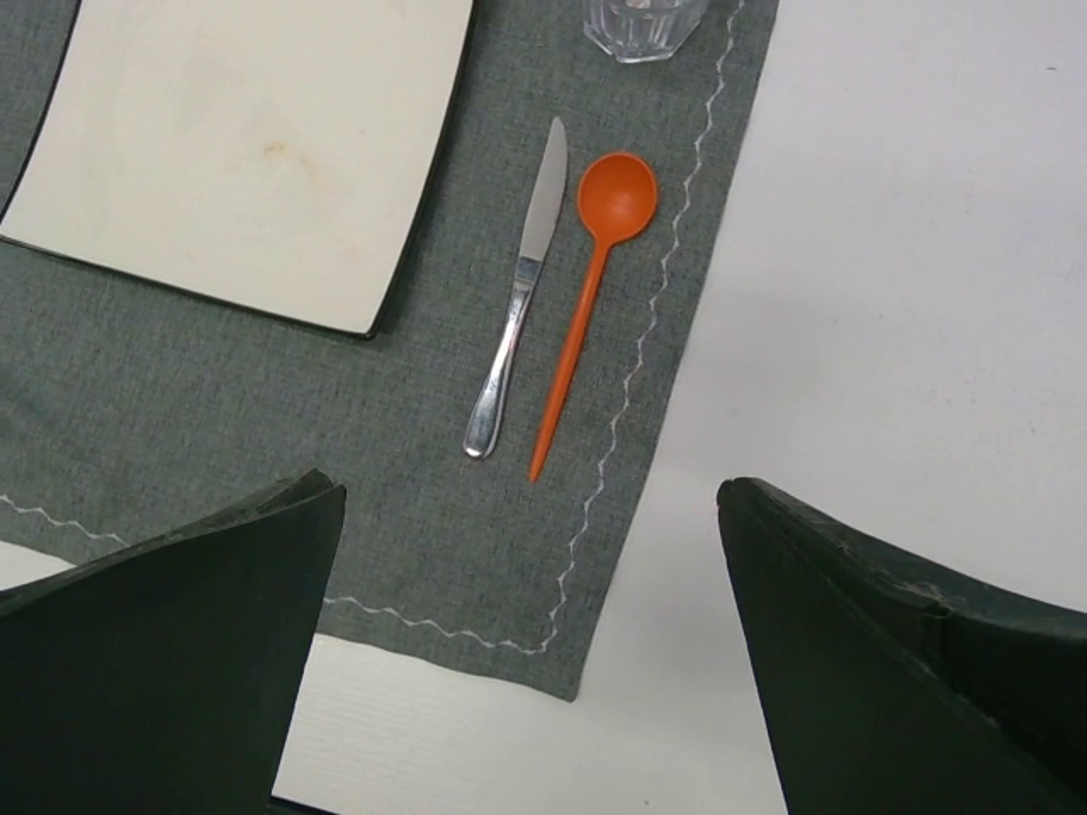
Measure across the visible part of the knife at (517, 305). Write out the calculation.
True size ~ 18.2 cm
Opposite edges: (475, 458), (565, 132)
Size in the image = sqrt((565 - 475)**2 + (458 - 132)**2) = 338 px
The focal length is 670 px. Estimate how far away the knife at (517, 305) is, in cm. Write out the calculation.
Depth = focal length * true size / size in the image = 670 * 18.2 / 338 = 36.1 cm
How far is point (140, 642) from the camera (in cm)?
7.5
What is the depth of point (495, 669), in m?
0.351
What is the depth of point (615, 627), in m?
0.350
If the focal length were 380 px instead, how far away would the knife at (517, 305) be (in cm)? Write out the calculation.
Depth = focal length * true size / size in the image = 380 * 18.2 / 338 = 20.5 cm
